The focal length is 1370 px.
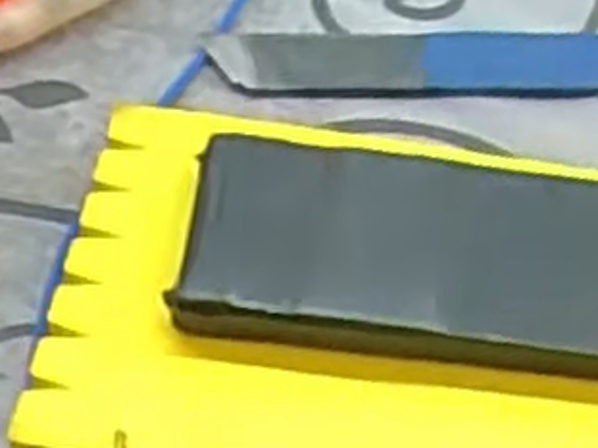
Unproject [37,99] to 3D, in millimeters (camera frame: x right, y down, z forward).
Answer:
(-58, -28, 308)

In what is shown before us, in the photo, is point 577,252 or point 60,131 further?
point 60,131

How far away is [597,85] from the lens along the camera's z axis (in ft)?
1.035

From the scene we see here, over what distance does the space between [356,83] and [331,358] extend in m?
0.092

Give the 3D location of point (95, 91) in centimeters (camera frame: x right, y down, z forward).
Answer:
(-4.6, -3.0, 31.1)

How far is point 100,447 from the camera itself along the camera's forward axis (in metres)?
0.228

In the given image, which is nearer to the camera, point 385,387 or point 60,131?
point 385,387

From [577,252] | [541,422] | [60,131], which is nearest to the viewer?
[541,422]

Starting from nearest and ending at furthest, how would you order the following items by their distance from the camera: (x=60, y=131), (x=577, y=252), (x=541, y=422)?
(x=541, y=422), (x=577, y=252), (x=60, y=131)

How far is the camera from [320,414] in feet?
0.768

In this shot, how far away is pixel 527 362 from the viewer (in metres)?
0.236

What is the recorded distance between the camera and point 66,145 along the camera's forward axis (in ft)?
0.989

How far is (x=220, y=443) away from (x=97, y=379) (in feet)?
0.080

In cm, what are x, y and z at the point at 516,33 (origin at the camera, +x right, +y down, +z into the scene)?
(5.1, -4.5, 32.2)

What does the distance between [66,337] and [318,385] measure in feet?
0.146

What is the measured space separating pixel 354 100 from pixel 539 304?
70 millimetres

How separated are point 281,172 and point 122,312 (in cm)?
4.0

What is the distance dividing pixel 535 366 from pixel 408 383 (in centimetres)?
2.2

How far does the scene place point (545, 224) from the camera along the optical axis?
10.21 inches

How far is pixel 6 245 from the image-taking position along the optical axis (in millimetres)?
282

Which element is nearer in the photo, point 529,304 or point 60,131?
point 529,304

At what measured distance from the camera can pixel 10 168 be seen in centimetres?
29.6

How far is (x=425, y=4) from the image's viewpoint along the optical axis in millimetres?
333
